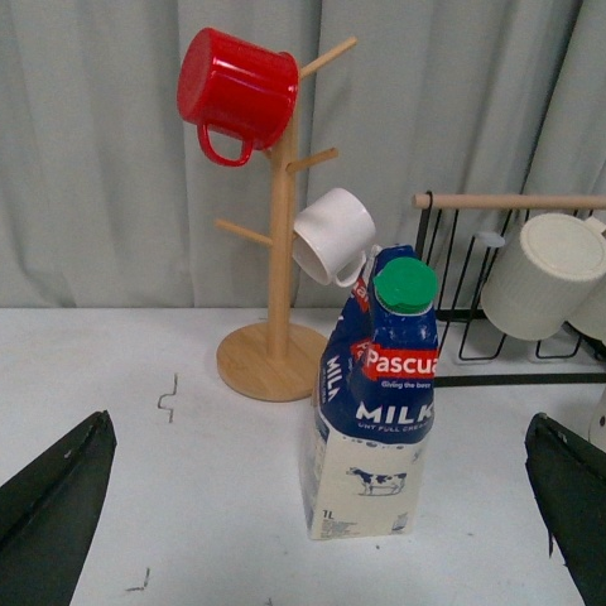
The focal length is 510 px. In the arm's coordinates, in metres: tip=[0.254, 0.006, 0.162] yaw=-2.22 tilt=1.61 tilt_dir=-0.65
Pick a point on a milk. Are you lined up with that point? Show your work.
Milk: at (373, 404)
Where the gripper would land, going straight down: below the picture
Offset right in the picture ≈ 0.055 m
Offset up in the picture ≈ 0.138 m
Picture right, in the arm's axes = (cos(yaw), sin(yaw)) = (cos(-2.22), sin(-2.22)) = (-0.605, -0.797)
Picture up, in the arm's axes = (-sin(yaw), cos(yaw)) = (0.797, -0.605)
Move = offset right × picture right + offset up × picture up = 0.055 × (-0.605, -0.797) + 0.138 × (0.797, -0.605) = (0.077, -0.127) m
Goal = tip + move = (0.254, 0.006) + (0.077, -0.127) = (0.331, -0.121) m
Distance to move = √(0.077² + (-0.127)²) = 0.149 m
Lined up (within 0.02 m)? 0.149 ≥ 0.02, so no
